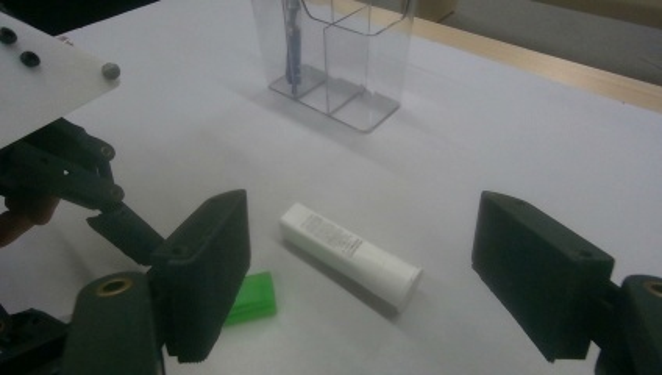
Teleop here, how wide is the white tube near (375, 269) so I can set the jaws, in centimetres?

2.3cm.

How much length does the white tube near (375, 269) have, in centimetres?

8.8cm.

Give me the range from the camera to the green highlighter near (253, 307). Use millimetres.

182mm.

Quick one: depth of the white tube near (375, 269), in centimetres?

18.3cm.

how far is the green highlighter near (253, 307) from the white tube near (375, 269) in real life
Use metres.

0.068m.

